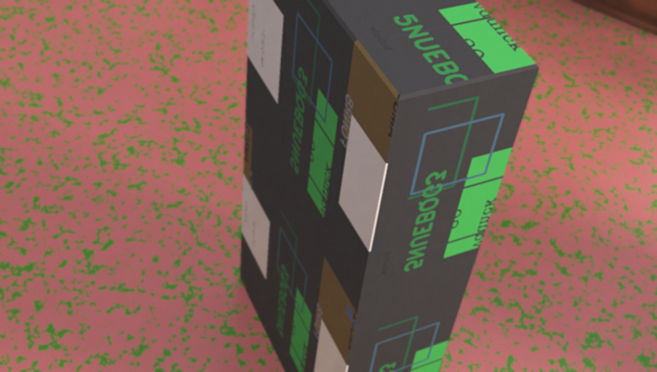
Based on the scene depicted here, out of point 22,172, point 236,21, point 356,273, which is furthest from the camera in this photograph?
point 236,21

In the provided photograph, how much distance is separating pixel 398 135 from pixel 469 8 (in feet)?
0.142

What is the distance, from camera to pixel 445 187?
23.1 cm

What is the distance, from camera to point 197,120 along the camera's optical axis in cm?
44.6

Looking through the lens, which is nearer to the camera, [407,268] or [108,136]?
[407,268]

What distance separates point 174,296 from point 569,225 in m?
0.188

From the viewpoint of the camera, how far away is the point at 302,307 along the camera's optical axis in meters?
0.304

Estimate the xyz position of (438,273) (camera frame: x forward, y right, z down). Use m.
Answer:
(0.261, 0.033, 0.026)

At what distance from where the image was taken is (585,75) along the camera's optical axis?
1.650 ft

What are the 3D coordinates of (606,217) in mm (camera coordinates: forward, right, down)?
(424, 134, 15)

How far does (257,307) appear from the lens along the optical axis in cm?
36.1

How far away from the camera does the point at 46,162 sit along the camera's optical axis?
1.363 feet

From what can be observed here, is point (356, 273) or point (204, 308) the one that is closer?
point (356, 273)

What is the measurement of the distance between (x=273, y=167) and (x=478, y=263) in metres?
0.139

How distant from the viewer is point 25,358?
0.341 metres

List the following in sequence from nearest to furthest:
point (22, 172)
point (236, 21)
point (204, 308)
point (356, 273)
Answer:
1. point (356, 273)
2. point (204, 308)
3. point (22, 172)
4. point (236, 21)

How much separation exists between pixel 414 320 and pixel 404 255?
0.037 meters

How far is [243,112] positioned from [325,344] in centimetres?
19.0

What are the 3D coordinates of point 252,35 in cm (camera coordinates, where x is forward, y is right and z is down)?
(28.2, -2.5, -4.8)

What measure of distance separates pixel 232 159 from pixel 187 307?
0.091m

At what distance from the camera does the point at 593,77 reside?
1.647ft

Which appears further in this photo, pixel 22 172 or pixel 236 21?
pixel 236 21

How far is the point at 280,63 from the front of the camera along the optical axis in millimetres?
264
